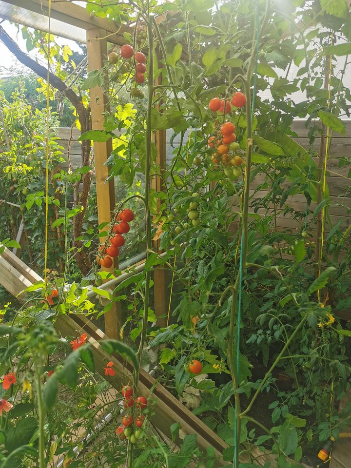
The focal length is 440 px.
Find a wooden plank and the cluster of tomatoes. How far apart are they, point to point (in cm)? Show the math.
Wooden plank: pixel (101, 160), depth: about 229.2 cm
Cluster of tomatoes: pixel (115, 238), depth: about 141.9 cm
Offset in the image plane: about 44.5 cm
Depth offset = 229.2 - 141.9 = 87.3 cm
Distance = sqrt(offset in the image plane^2 + depth offset^2) = sqrt(44.5^2 + 87.3^2) = 98.0 cm
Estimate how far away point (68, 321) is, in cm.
183.8
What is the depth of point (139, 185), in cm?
300.9
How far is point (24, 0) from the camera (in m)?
1.765
